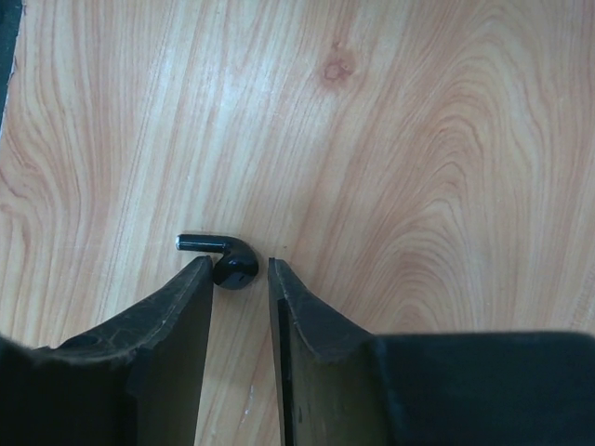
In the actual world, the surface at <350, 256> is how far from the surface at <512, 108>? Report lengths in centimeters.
My estimate is 7.9 cm.
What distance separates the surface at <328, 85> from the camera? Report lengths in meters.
Maybe 0.145 m.
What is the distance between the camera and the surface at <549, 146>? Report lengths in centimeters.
Maybe 15.4 cm.
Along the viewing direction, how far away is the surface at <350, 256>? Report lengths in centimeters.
Somewhere near 15.4 cm.
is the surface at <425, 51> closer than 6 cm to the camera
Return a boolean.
false
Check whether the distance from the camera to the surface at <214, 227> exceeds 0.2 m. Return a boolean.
false
